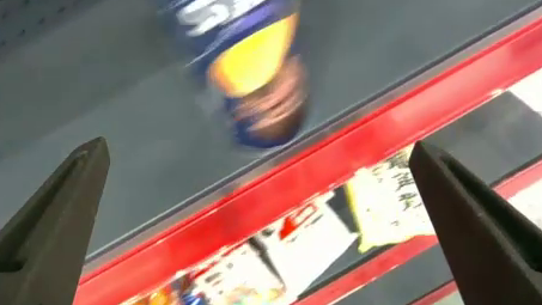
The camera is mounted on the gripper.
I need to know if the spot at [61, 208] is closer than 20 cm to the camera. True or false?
true

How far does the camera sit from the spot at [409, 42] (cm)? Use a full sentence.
The spot at [409, 42] appears at a camera distance of 29.7 cm.

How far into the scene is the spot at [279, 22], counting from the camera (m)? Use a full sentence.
The spot at [279, 22] sits 0.201 m from the camera.

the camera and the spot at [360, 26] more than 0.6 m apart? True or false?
false

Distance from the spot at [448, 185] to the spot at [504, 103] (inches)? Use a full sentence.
The estimated distance from the spot at [448, 185] to the spot at [504, 103] is 29.0 in.

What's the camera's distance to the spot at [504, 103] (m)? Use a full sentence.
Along the camera's viewing axis, the spot at [504, 103] is 0.742 m out.

